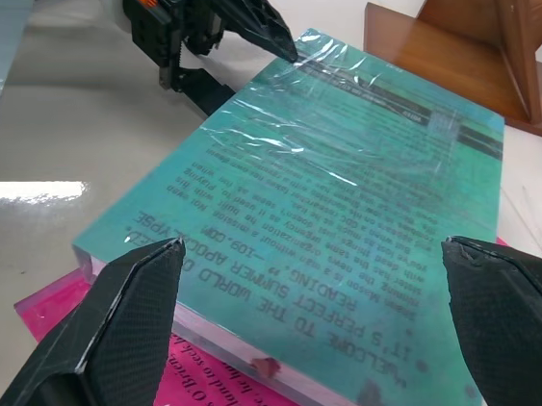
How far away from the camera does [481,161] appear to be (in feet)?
0.728

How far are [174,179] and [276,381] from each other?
3.49 inches

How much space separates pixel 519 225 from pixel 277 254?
0.692 ft

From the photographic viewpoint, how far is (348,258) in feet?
0.497

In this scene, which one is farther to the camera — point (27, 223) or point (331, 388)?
point (27, 223)

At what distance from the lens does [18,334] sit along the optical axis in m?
0.146

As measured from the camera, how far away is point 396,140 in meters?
0.214

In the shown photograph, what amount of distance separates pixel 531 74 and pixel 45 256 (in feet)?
1.365

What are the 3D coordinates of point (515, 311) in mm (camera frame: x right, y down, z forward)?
(45, 20, 68)

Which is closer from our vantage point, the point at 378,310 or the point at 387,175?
the point at 378,310

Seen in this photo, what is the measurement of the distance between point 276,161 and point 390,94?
0.111 meters

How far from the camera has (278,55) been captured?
0.223 metres

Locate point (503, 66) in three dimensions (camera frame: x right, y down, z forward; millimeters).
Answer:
(260, -152, 419)

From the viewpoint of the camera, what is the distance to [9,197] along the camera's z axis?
0.186m

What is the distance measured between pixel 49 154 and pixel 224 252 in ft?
0.428

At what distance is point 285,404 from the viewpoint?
0.139m

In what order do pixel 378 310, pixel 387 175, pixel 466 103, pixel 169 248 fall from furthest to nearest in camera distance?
pixel 466 103, pixel 387 175, pixel 378 310, pixel 169 248

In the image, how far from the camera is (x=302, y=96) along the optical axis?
0.220 m

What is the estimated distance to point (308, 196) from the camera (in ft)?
0.555

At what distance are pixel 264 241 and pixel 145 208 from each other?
47 mm

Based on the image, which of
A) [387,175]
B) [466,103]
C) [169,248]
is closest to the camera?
[169,248]

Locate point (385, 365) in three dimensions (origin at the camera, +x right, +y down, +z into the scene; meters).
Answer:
(0.039, 0.055, 0.125)
